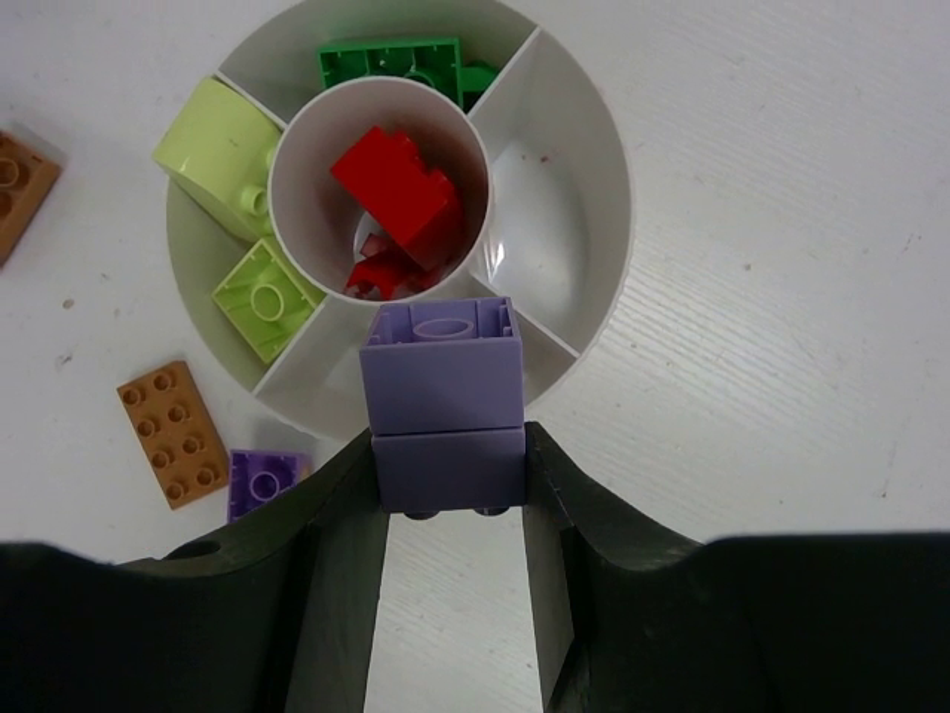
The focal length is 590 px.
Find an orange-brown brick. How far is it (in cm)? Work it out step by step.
Position in the image: (175, 431)
Edge pixels: (150, 373), (204, 494)
Apparent size = √((204 − 150)² + (494 − 373)²) = 133 px
True size ≈ 6.1 cm
Depth = focal length × true size / apparent size = 590 × 6.1 / 133 = 27.1 cm
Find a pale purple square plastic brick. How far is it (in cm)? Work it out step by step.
Position in the image: (440, 363)
Edge pixels: (363, 371), (521, 361)
Apparent size = √((521 − 363)² + (371 − 361)²) = 158 px
True size ≈ 3.1 cm
Depth = focal length × true size / apparent size = 590 × 3.1 / 158 = 11.6 cm
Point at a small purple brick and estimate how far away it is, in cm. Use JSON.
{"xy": [463, 468], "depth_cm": 12.3}
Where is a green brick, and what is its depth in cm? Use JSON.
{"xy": [264, 297], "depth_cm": 20.1}
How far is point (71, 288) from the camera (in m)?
0.281
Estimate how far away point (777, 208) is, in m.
0.272
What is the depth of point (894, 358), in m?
0.272
